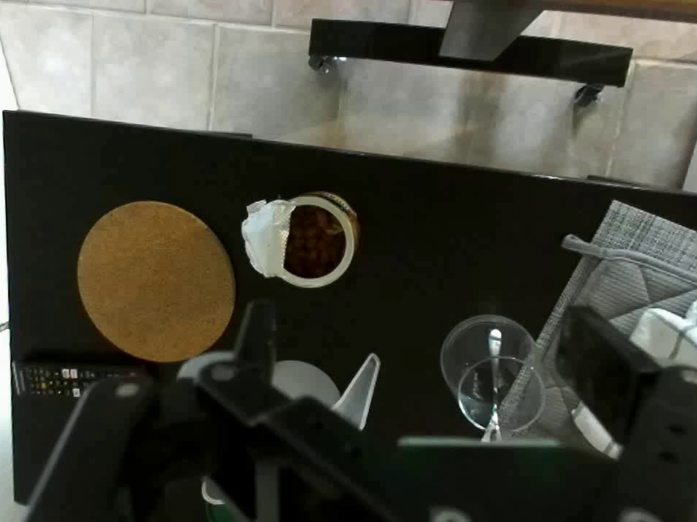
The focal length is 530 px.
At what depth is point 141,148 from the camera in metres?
0.543

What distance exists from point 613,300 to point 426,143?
757 millimetres

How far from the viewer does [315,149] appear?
529 millimetres

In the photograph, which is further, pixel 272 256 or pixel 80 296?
pixel 80 296

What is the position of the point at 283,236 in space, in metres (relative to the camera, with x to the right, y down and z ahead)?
(-0.059, -0.022, 0.481)

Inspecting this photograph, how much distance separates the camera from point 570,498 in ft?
0.281

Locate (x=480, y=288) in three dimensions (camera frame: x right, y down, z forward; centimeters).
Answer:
(13.1, 2.8, 54.1)

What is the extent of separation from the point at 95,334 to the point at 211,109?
0.789 meters

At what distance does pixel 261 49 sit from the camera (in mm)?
1202

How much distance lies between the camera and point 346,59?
3.883 feet

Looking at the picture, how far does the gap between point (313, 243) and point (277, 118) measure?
31.50 inches

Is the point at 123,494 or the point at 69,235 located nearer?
the point at 123,494

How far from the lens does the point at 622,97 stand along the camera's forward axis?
114.4 cm

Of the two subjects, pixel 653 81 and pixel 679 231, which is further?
pixel 653 81

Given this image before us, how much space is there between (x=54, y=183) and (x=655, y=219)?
0.603 m

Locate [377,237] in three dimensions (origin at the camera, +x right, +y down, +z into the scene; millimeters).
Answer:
(29, -24, 540)

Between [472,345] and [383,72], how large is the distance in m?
0.820

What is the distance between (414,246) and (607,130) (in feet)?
2.725

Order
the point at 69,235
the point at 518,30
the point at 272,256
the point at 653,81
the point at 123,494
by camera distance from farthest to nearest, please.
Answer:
the point at 653,81, the point at 518,30, the point at 69,235, the point at 272,256, the point at 123,494

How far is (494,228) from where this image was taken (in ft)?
1.725

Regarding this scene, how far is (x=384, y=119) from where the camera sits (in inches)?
47.45

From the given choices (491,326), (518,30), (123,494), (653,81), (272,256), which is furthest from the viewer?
(653,81)

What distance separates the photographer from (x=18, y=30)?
49.51 inches
